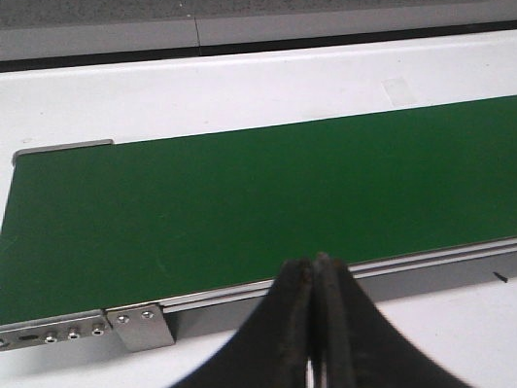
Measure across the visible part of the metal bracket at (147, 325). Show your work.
Physical size ≈ 3.3 cm
Edge pixels: (117, 331), (166, 322)
Size in pixels = √((166 - 117)² + (331 - 322)²) = 50 px
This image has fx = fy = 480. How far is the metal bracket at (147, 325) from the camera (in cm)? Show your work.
Depth = focal length × physical size / size in pixels = 480 × 3.3 / 50 = 31.7 cm
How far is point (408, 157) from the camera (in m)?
0.408
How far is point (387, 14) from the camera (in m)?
0.597
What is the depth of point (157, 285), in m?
0.324
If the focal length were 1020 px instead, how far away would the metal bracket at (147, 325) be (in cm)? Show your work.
Depth = focal length × physical size / size in pixels = 1020 × 3.3 / 50 = 67.3 cm
